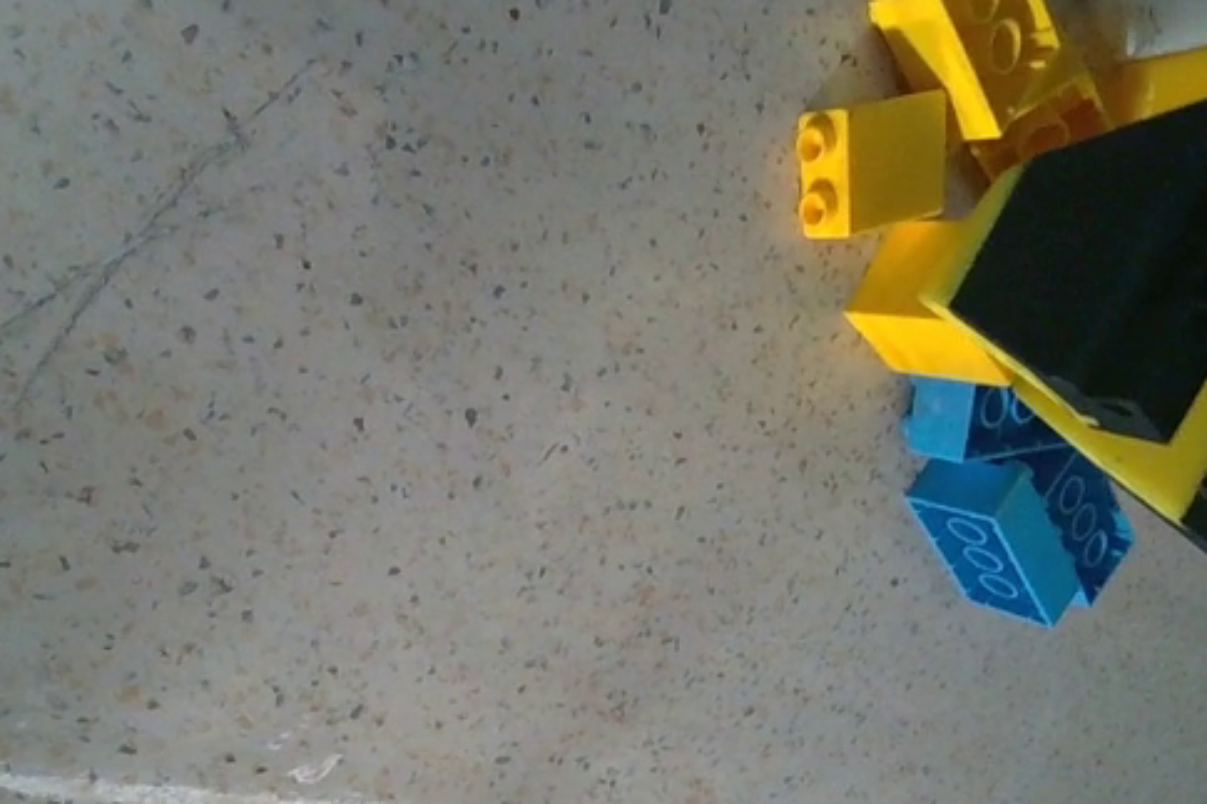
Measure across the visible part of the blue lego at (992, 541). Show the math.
Real size ≈ 3.9 cm
Opposite edges: (948, 569), (1046, 509)
Size in the image = √((1046 − 948)² + (569 − 509)²) = 115 px
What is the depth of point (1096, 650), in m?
0.41
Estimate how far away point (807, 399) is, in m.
0.28
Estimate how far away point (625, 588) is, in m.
0.26
